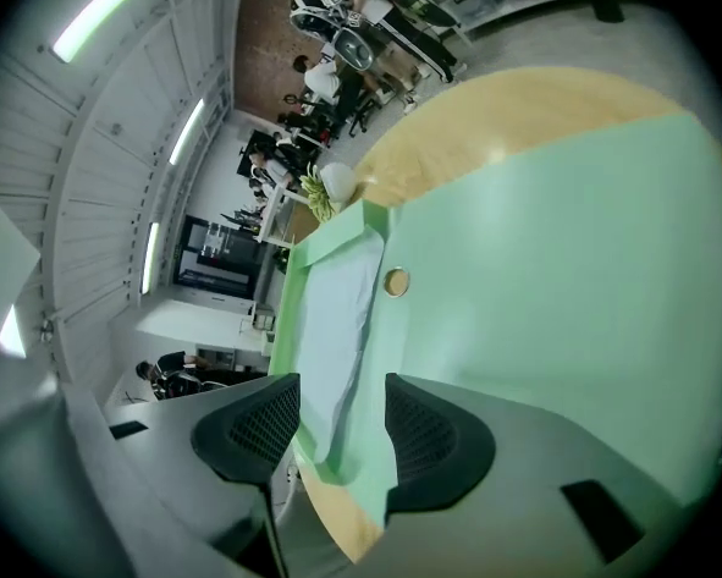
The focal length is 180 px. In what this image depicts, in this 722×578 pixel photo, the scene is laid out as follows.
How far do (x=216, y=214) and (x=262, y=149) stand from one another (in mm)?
3059

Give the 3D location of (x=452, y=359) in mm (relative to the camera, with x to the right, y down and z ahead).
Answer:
(63, 48, 117)

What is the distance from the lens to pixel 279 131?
134.00 inches

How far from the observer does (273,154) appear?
168.9 centimetres

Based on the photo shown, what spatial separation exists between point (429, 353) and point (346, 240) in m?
0.14

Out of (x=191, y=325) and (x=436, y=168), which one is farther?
(x=191, y=325)

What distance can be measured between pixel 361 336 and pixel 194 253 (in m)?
5.38

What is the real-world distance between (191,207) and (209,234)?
800 millimetres

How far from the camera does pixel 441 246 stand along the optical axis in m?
0.14

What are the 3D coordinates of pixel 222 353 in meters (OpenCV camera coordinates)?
(-2.114, 1.021, 2.357)

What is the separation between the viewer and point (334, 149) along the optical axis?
2.85 m

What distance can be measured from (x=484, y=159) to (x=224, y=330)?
3.72 m

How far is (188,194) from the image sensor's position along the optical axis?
9.300ft

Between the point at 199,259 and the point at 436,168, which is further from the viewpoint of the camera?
the point at 199,259

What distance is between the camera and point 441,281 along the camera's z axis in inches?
5.32

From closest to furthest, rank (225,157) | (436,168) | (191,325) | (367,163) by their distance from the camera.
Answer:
(436,168) < (367,163) < (191,325) < (225,157)

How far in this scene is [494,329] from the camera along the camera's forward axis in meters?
0.10

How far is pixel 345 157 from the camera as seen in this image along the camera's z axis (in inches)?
91.52

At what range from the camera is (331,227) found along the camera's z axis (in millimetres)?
217

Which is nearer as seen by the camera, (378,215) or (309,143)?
(378,215)

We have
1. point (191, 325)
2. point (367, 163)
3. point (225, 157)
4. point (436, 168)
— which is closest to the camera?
point (436, 168)

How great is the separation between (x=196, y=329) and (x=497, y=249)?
3.69m

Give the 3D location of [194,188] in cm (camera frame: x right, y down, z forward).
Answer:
(-384.9, -234.9, 304.4)
